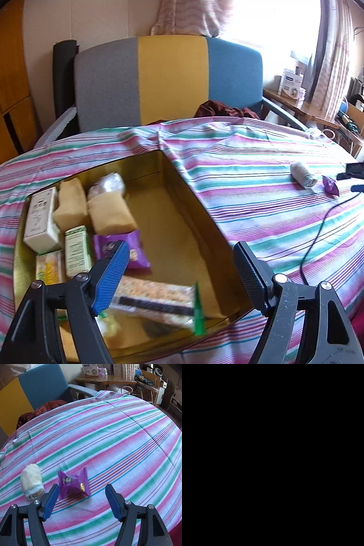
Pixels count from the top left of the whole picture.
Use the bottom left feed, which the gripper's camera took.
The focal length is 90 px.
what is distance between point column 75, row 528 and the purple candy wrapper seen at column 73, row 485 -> ~9.1 cm
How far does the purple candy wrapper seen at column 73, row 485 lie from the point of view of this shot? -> I'd estimate 13.0 cm.
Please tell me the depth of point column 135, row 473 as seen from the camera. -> Estimated at 16.4 cm.
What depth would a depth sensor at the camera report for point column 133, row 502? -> I'd estimate 13.4 cm.
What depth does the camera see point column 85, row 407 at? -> It's roughly 30.4 cm from the lens.
